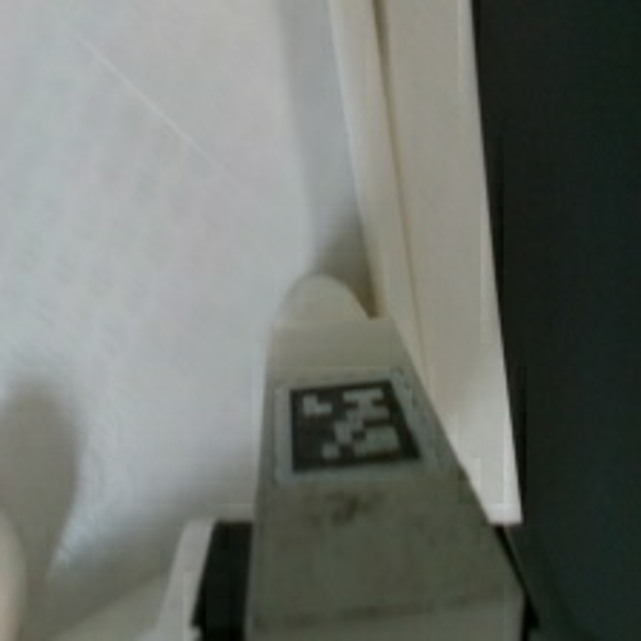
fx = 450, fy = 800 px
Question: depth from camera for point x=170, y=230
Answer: 13.2cm

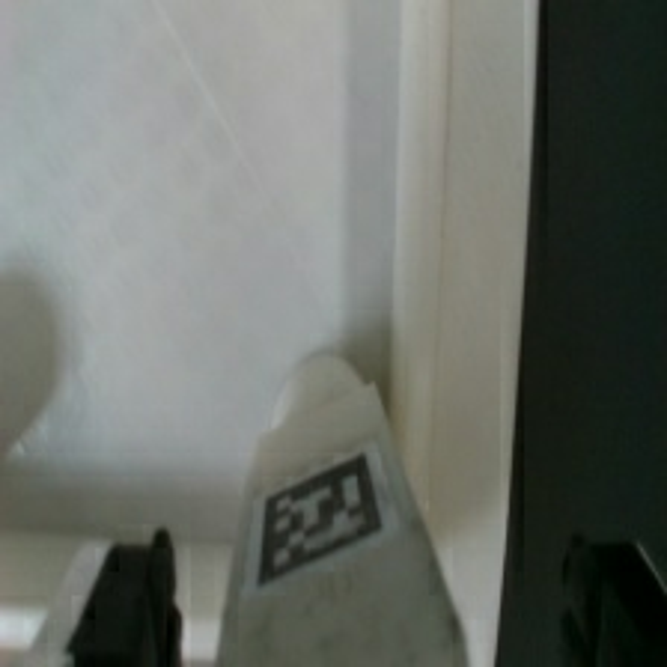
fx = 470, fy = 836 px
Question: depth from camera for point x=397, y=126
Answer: 13.3cm

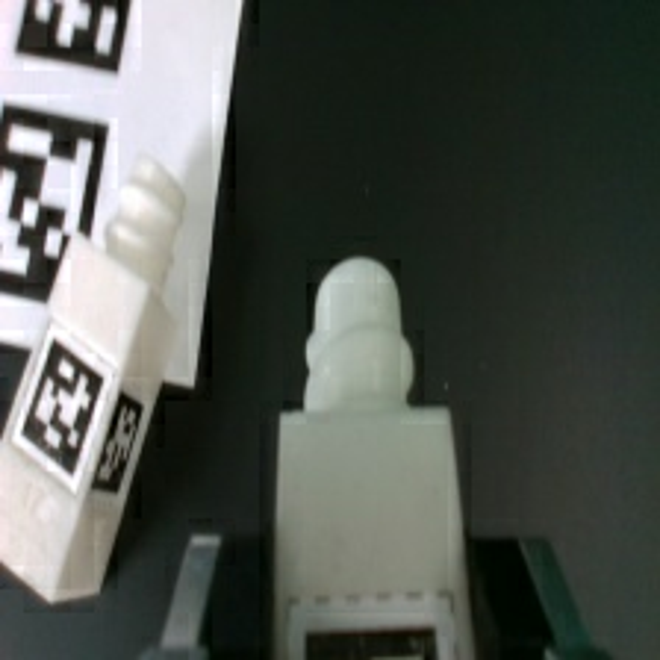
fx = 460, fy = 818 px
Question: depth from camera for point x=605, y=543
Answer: 17.4cm

